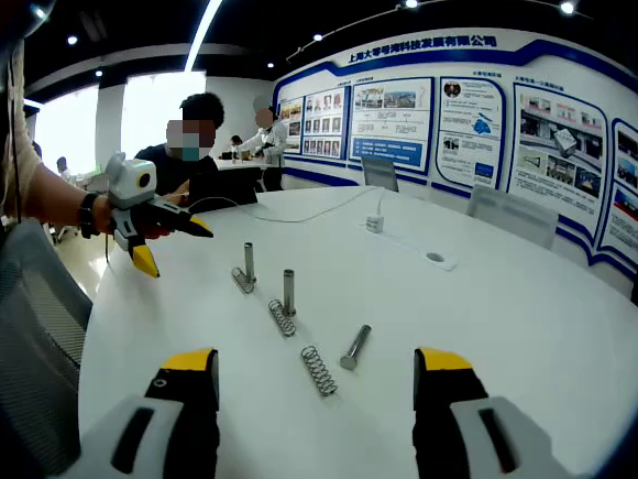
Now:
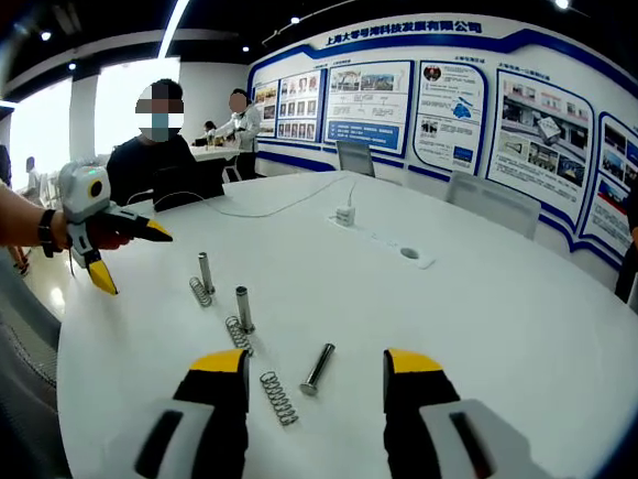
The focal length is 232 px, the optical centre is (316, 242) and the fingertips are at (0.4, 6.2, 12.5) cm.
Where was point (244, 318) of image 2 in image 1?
[288, 302]
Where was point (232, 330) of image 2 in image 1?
[275, 313]
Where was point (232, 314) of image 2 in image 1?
[275, 298]
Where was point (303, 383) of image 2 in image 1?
[345, 356]
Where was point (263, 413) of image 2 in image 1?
[303, 384]
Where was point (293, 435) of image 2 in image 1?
[332, 405]
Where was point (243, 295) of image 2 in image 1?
[290, 277]
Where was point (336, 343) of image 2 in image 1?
[371, 326]
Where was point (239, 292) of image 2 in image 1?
[287, 273]
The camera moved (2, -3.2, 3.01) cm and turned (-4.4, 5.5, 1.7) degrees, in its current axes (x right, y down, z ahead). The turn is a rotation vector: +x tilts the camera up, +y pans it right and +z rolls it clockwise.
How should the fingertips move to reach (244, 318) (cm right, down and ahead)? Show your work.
In image 1: (288, 302)
Lens distortion: too large to triangulate
Depth ≈ 22.2 cm
Right of the camera ≈ -7.4 cm
Down from the camera ≈ 7.8 cm
Offset = (right, down, depth) - fingertips = (-7.4, 7.8, 22.2) - (0.4, 6.2, 12.5) = (-7.8, 1.6, 9.7) cm
Is that point where the fingertips would close? no
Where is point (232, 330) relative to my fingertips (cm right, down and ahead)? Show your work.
In image 1: (275, 313)
Lens distortion: too large to triangulate
Depth ≈ 22.9 cm
Right of the camera ≈ -9.2 cm
Down from the camera ≈ 9.6 cm
Offset = (right, down, depth) - fingertips = (-9.2, 9.6, 22.9) - (0.4, 6.2, 12.5) = (-9.6, 3.4, 10.4) cm
Is that point where the fingertips would close? no
